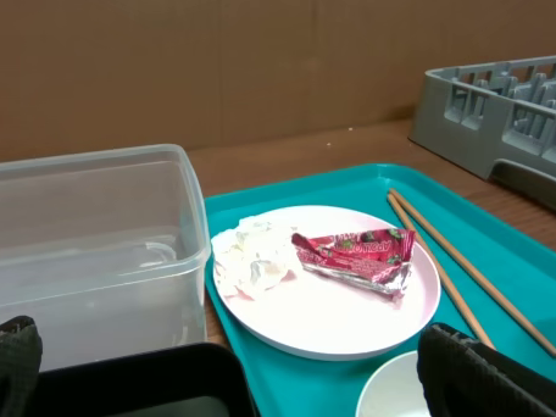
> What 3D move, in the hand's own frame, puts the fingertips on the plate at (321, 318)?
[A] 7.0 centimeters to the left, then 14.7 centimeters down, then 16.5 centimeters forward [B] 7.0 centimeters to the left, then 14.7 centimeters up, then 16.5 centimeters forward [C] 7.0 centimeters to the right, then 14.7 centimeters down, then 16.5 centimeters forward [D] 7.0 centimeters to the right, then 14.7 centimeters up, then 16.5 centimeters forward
C
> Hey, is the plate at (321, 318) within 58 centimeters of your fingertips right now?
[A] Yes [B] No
A
